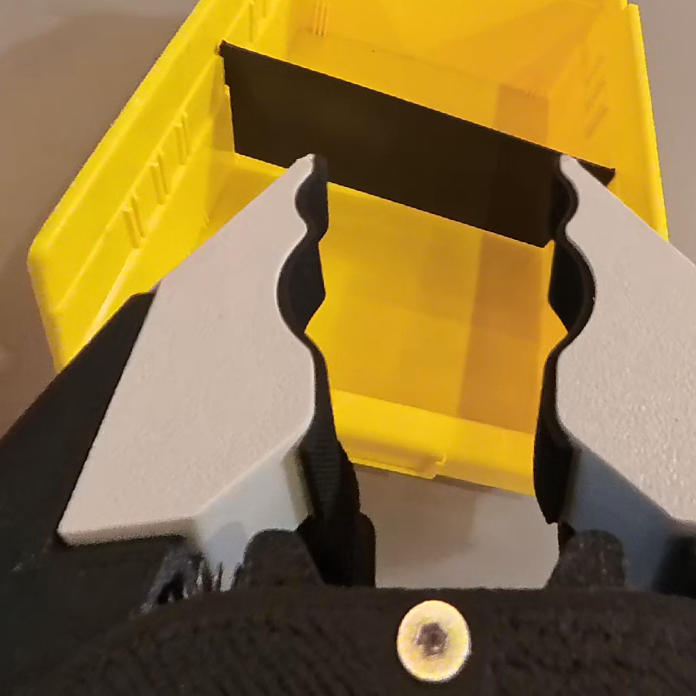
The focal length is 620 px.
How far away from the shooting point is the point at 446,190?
32.0 centimetres

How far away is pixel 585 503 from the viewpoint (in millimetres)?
74

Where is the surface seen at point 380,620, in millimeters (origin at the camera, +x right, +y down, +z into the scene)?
(3, 22, 58)

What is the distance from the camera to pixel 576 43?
35.6 cm

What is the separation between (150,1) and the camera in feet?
1.283

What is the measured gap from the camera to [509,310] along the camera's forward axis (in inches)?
12.71

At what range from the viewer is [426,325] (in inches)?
12.36

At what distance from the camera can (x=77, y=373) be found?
3.47 inches

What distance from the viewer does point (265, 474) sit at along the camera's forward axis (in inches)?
2.91

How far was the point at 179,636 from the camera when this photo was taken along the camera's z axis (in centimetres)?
5.9

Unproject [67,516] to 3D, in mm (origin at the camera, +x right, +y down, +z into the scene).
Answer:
(-28, 15, 74)

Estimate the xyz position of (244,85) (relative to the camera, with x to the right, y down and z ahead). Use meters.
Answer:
(-0.050, -0.129, 0.287)
